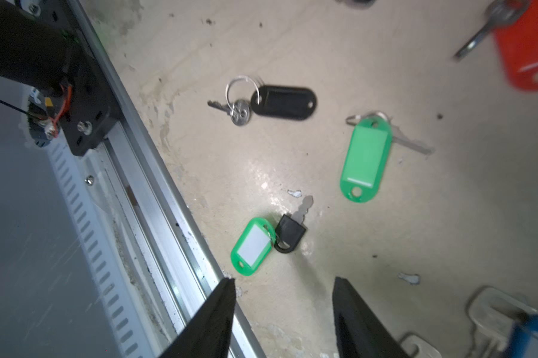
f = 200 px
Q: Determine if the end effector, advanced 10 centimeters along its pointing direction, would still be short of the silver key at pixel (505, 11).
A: no
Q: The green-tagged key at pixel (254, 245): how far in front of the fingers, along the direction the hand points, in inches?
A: 1.6 inches
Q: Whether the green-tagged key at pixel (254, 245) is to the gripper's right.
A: no
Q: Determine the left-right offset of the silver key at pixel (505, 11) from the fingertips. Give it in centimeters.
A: right by 11.0 centimeters
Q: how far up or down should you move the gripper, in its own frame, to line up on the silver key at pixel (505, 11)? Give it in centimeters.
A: up by 11.2 centimeters
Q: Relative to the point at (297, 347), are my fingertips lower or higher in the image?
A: higher
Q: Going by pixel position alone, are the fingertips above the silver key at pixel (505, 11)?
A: no
